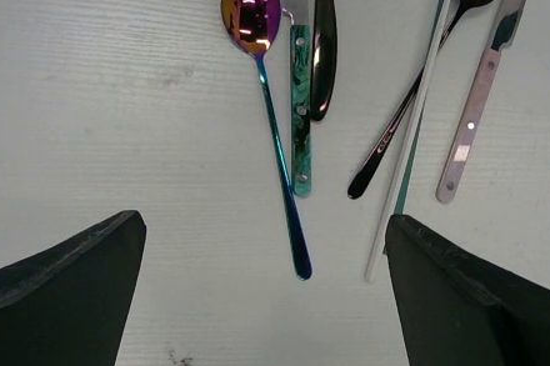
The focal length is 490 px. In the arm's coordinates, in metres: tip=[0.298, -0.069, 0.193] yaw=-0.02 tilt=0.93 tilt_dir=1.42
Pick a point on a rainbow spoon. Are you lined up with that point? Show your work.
Rainbow spoon: pixel (251, 3)
Where the gripper would land if lowered vertically: (226, 203)
Offset right in the image ~ 0.012 m
Offset up in the image ~ 0.124 m
Image right, in the arm's axes = (cos(yaw), sin(yaw)) = (cos(-0.02), sin(-0.02)) = (1.000, -0.020)
Image up, in the arm's axes = (-sin(yaw), cos(yaw)) = (0.020, 1.000)
Move = offset right * image right + offset up * image up = 0.012 * (1.000, -0.020) + 0.124 * (0.020, 1.000) = (0.014, 0.124) m
Goal = tip + move = (0.298, -0.069) + (0.014, 0.124) = (0.312, 0.055) m
Length of the move = sqrt(0.014**2 + 0.124**2) = 0.125 m
Lined up (within 0.02 m)? 0.125 >= 0.02, so no
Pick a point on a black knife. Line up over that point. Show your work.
Black knife: pixel (324, 10)
Where the gripper would land if lowered vertically: (226, 203)
Offset right in the image ~ 0.063 m
Offset up in the image ~ 0.131 m
Image right, in the arm's axes = (cos(yaw), sin(yaw)) = (cos(-0.02), sin(-0.02)) = (1.000, -0.020)
Image up, in the arm's axes = (-sin(yaw), cos(yaw)) = (0.020, 1.000)
Move = offset right * image right + offset up * image up = 0.063 * (1.000, -0.020) + 0.131 * (0.020, 1.000) = (0.066, 0.130) m
Goal = tip + move = (0.298, -0.069) + (0.066, 0.130) = (0.364, 0.061) m
Length of the move = sqrt(0.066**2 + 0.130**2) = 0.146 m
Lined up already (within 0.02 m)? 0.146 >= 0.02, so no
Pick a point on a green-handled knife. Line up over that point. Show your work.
Green-handled knife: pixel (299, 116)
Where the gripper would land if lowered vertically: (226, 203)
Offset right in the image ~ 0.047 m
Offset up in the image ~ 0.058 m
Image right, in the arm's axes = (cos(yaw), sin(yaw)) = (cos(-0.02), sin(-0.02)) = (1.000, -0.020)
Image up, in the arm's axes = (-sin(yaw), cos(yaw)) = (0.020, 1.000)
Move = offset right * image right + offset up * image up = 0.047 * (1.000, -0.020) + 0.058 * (0.020, 1.000) = (0.048, 0.057) m
Goal = tip + move = (0.298, -0.069) + (0.048, 0.057) = (0.346, -0.012) m
Length of the move = sqrt(0.048**2 + 0.057**2) = 0.075 m
Lined up already (within 0.02 m)? 0.075 >= 0.02, so no
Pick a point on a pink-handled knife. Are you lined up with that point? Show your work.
Pink-handled knife: pixel (486, 79)
Where the gripper would land if lowered vertically: (226, 203)
Offset right in the image ~ 0.183 m
Offset up in the image ~ 0.090 m
Image right, in the arm's axes = (cos(yaw), sin(yaw)) = (cos(-0.02), sin(-0.02)) = (1.000, -0.020)
Image up, in the arm's axes = (-sin(yaw), cos(yaw)) = (0.020, 1.000)
Move = offset right * image right + offset up * image up = 0.183 * (1.000, -0.020) + 0.090 * (0.020, 1.000) = (0.185, 0.086) m
Goal = tip + move = (0.298, -0.069) + (0.185, 0.086) = (0.483, 0.017) m
Length of the move = sqrt(0.185**2 + 0.086**2) = 0.204 m
Lined up (within 0.02 m)? 0.204 >= 0.02, so no
